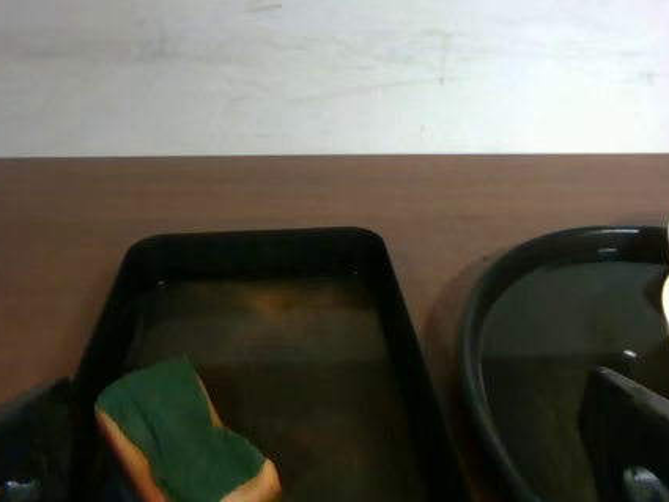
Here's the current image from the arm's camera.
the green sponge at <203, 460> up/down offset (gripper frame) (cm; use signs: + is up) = -13.3
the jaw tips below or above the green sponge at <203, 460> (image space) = above
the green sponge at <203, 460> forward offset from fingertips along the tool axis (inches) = 3.6
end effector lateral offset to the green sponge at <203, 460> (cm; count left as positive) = +5.9
